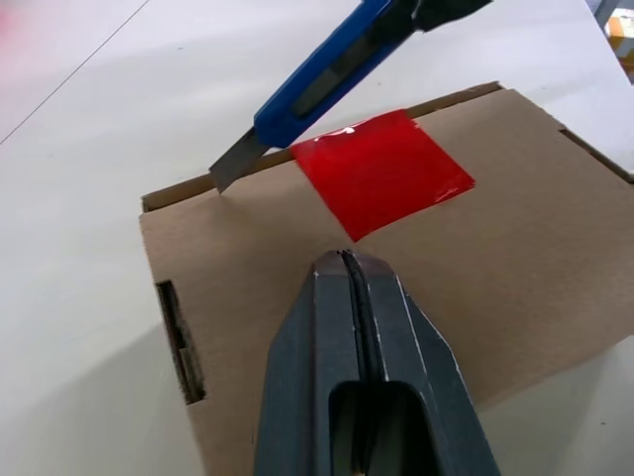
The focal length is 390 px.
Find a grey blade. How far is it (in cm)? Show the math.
Pixel: (235, 162)
Endpoints: (214, 185), (259, 141)
Size in the image = sqrt((259 - 214)**2 + (185 - 141)**2) = 63 px
True size ~ 2.2 cm
Depth = focal length * true size / size in the image = 390 * 2.2 / 63 = 13.6 cm
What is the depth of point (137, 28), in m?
0.344
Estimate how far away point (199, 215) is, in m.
0.123
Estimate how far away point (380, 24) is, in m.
0.103
